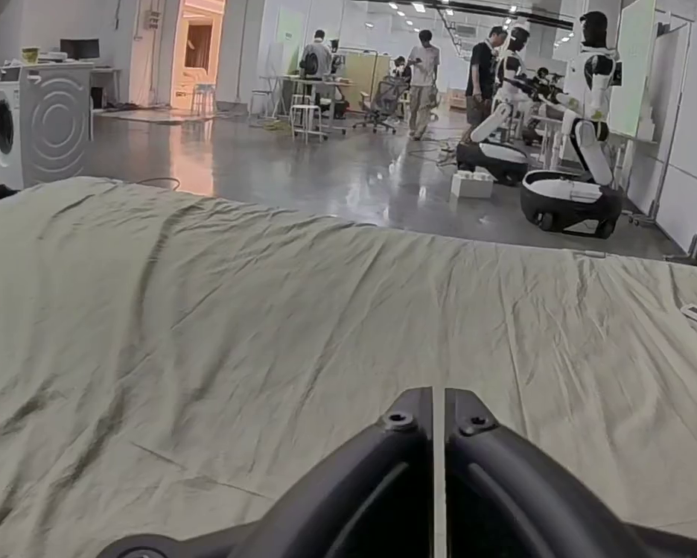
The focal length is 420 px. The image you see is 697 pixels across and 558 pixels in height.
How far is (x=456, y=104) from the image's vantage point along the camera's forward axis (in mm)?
6426

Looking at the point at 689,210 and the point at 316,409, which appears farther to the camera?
the point at 689,210

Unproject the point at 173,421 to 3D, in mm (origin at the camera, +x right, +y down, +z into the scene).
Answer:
(-195, 157, 432)

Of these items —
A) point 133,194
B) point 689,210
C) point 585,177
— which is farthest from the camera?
point 585,177

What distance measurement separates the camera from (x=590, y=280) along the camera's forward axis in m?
0.807

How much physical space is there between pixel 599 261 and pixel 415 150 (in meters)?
4.589

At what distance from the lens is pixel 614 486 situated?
352mm

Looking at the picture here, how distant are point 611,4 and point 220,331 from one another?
6.276 metres

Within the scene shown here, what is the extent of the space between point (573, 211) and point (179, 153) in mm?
3821

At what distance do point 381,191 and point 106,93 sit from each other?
6.023m

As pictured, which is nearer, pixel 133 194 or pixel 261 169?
pixel 133 194

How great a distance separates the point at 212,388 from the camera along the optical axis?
1.596 feet

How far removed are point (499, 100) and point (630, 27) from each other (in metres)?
1.641

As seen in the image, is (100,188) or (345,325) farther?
(100,188)

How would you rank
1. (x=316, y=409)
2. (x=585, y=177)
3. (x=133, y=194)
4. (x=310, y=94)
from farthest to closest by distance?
(x=310, y=94) > (x=585, y=177) > (x=133, y=194) > (x=316, y=409)

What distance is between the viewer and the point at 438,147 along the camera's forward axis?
537.2 centimetres

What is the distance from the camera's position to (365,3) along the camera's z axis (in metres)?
6.411

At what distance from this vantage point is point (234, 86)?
6.775 metres

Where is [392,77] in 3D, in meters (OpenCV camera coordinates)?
(0.622, -3.191, 6.209)

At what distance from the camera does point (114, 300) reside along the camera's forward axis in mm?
625

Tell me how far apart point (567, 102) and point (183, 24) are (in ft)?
23.589

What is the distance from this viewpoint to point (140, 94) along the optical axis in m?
6.711

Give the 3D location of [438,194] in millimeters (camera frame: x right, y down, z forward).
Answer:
(746, -703, 3441)
